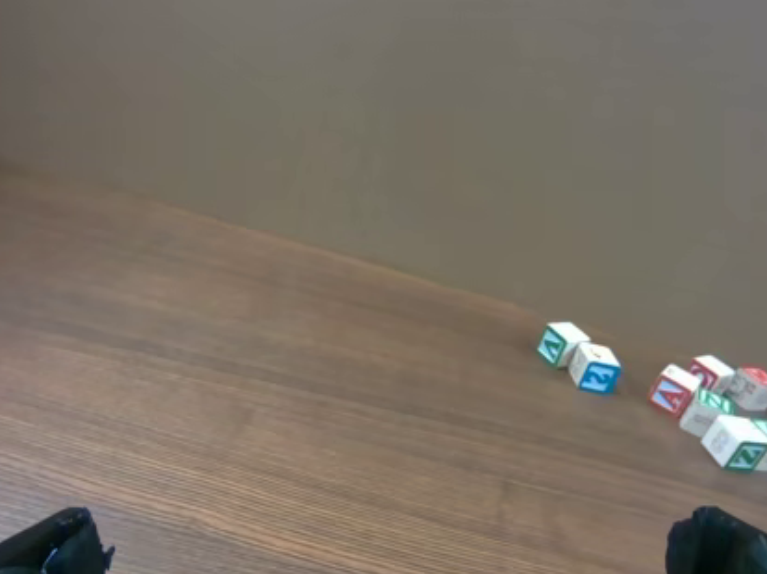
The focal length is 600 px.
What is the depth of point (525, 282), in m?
0.624
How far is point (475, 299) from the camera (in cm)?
62.0
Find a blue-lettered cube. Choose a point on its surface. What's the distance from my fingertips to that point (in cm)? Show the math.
Where the fingertips would meet: at (391, 540), depth ≈ 9.5 cm
Blue-lettered cube: at (593, 369), depth ≈ 50.9 cm
Forward = object depth - fingertip depth = 50.9 - 9.5 = 41.4 cm
Right of the fingertips ≈ 16.7 cm
Down from the fingertips ≈ 0.2 cm
Distance = √(forward² + right² + down²) = √(41.4² + 16.7² + 0.2²) = 44.6 cm
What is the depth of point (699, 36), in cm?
50.3
